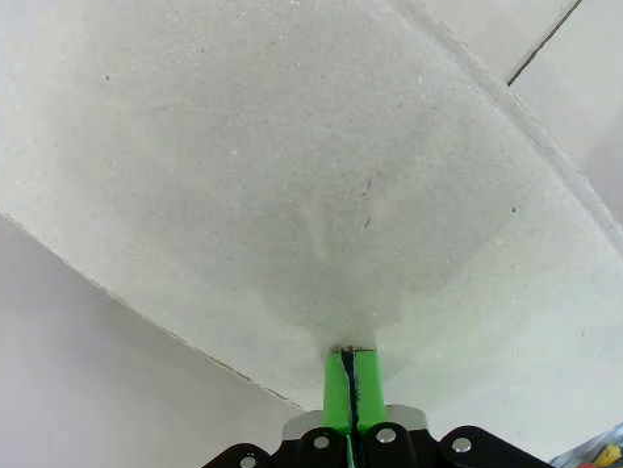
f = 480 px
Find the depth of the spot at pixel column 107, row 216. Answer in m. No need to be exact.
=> 0.12 m
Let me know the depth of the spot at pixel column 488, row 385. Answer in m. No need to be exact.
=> 0.15 m
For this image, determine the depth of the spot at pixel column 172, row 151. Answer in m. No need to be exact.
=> 0.11 m
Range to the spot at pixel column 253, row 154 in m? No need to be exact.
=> 0.11 m
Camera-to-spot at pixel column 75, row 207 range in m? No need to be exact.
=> 0.12 m
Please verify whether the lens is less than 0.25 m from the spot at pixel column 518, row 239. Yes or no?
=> yes
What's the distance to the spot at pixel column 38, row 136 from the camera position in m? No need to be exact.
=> 0.11 m
